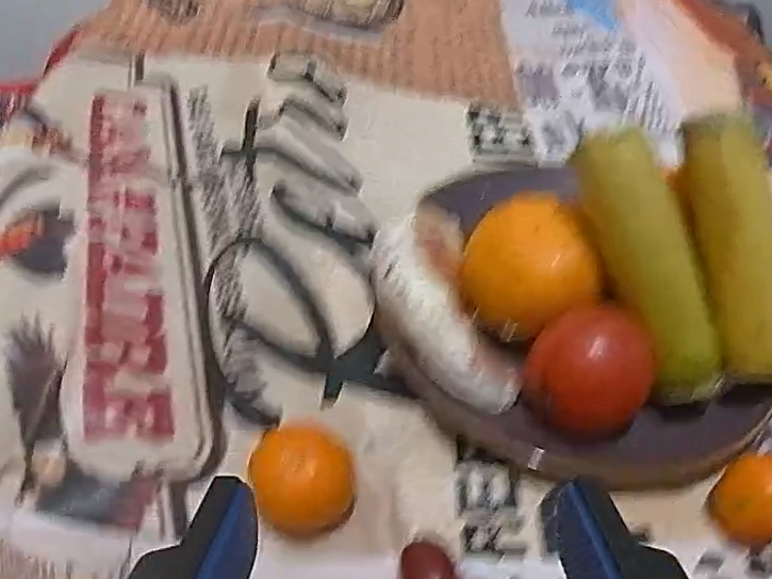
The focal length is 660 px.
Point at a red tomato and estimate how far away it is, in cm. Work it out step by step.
Position in the image: (589, 364)
Endpoints: (549, 423), (634, 316)
Span in the image = sqrt((634 - 549)^2 + (423 - 316)^2) = 137 px
Actual span ≈ 5.1 cm
Distance from the camera = focal length * actual span / span in the image = 660 * 5.1 / 137 = 24.6 cm
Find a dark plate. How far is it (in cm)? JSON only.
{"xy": [672, 446], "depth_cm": 23.8}
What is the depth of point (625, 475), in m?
0.23
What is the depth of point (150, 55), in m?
0.41
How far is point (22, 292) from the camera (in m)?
0.25
